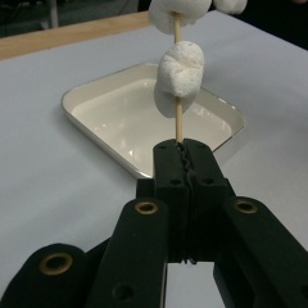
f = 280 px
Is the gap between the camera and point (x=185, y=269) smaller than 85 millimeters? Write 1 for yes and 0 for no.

0

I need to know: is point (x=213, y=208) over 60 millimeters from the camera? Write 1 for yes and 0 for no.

1

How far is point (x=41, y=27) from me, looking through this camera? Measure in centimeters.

173 centimeters.

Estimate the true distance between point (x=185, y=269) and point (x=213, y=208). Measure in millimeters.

130 millimeters.

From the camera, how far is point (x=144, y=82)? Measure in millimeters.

349 millimeters.

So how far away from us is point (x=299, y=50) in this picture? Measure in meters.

0.50 meters.

